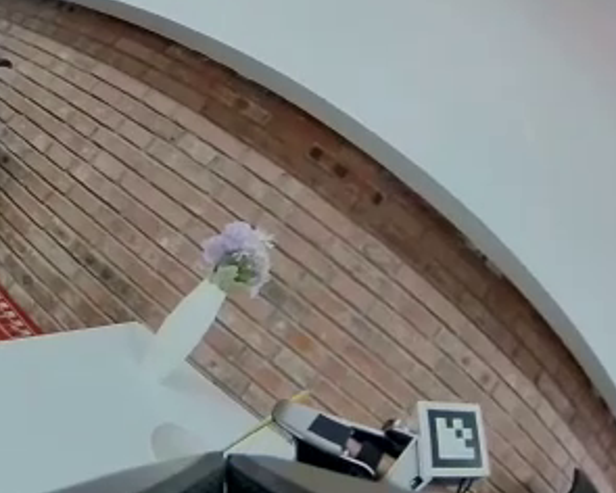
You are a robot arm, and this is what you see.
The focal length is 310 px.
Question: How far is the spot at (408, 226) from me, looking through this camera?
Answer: approximately 84.4 cm

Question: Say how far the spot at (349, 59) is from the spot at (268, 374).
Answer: approximately 79.0 cm

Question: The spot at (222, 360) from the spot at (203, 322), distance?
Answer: approximately 24.8 cm

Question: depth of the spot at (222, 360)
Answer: approximately 72.4 cm

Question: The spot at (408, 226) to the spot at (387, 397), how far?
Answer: approximately 44.2 cm

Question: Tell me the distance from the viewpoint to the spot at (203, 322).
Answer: approximately 52.5 cm

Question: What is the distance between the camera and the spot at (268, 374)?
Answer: approximately 73.4 cm

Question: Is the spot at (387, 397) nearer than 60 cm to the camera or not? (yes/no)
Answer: no

